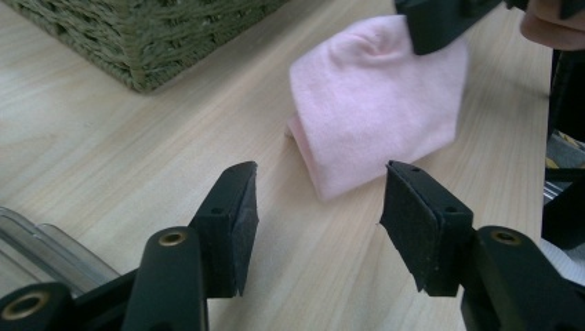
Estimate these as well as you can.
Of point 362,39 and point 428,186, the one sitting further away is point 362,39.
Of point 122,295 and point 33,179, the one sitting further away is point 33,179.
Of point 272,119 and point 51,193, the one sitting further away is point 272,119.
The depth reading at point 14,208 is twelve centimetres.
